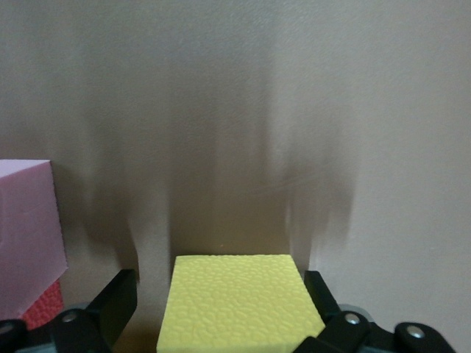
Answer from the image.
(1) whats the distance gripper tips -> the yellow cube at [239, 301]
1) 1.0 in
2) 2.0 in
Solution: 2) 2.0 in
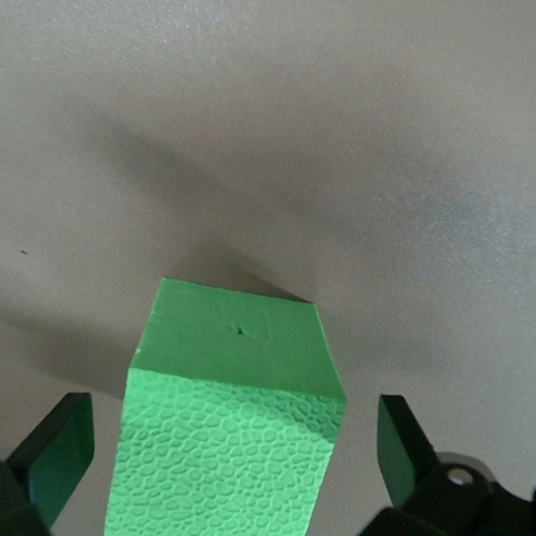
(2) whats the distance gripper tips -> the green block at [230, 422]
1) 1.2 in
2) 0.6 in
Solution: 1) 1.2 in
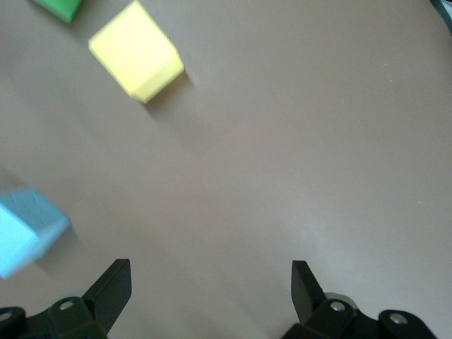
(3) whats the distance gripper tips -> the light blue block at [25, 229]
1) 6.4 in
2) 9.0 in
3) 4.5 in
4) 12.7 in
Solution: 2) 9.0 in
